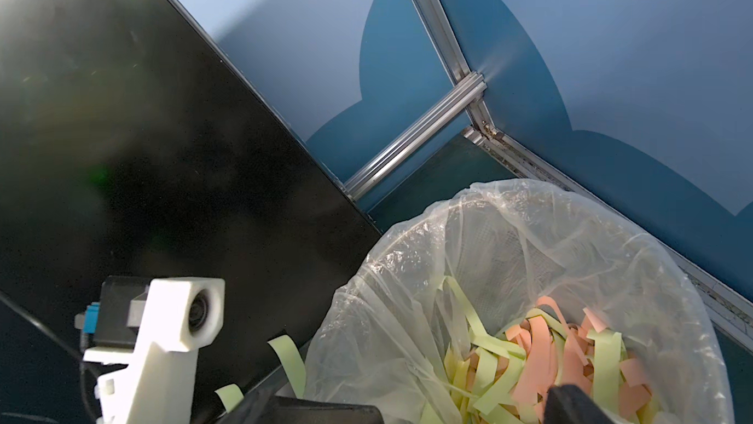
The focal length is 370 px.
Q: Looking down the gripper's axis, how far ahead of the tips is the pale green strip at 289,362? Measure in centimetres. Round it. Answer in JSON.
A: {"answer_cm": 21}
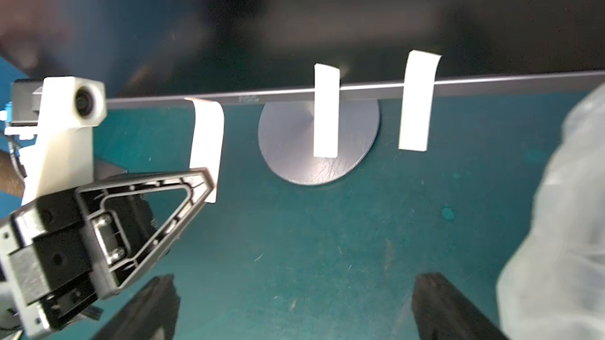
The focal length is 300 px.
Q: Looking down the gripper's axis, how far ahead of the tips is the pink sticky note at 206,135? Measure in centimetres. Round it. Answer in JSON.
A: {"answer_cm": 12}
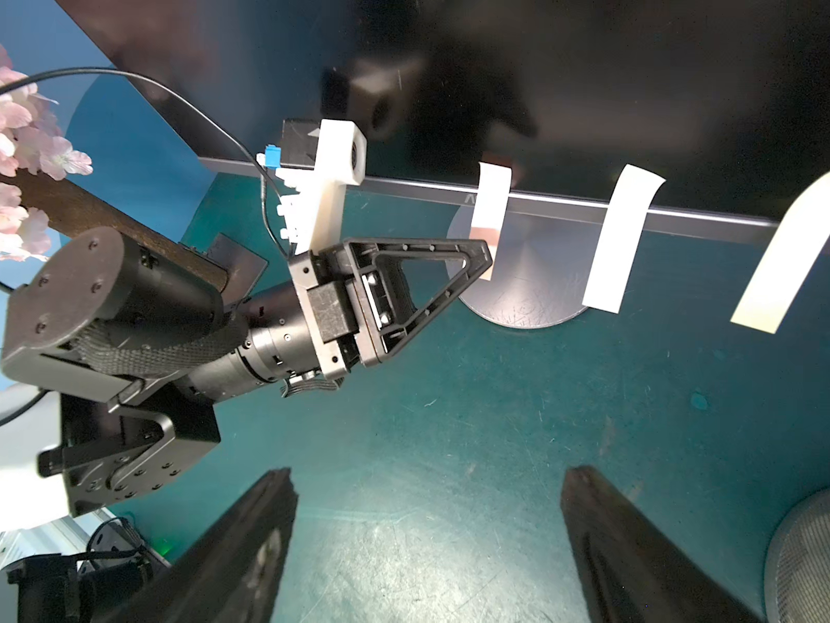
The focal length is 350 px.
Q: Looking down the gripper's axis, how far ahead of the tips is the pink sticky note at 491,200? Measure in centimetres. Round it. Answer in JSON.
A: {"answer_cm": 17}
